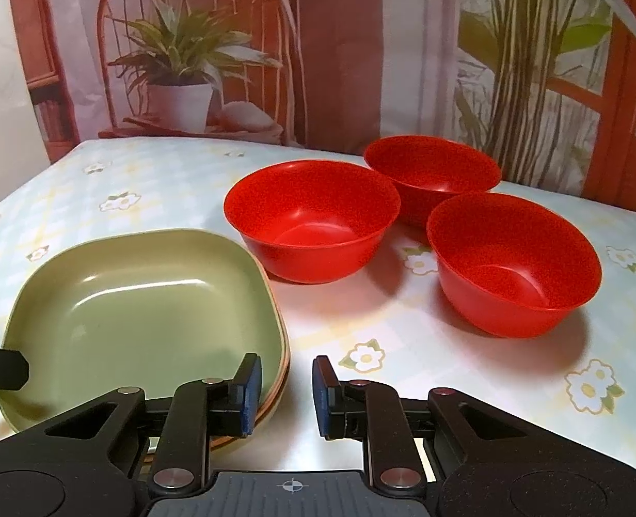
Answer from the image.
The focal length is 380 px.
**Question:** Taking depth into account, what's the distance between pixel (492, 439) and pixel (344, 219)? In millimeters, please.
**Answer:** 243

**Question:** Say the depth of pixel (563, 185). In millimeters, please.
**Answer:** 425

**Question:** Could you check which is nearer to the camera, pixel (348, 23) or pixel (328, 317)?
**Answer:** pixel (328, 317)

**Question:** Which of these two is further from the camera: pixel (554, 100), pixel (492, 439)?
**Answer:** pixel (554, 100)

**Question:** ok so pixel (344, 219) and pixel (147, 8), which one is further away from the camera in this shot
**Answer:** pixel (147, 8)

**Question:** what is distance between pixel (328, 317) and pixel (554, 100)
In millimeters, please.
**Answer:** 391

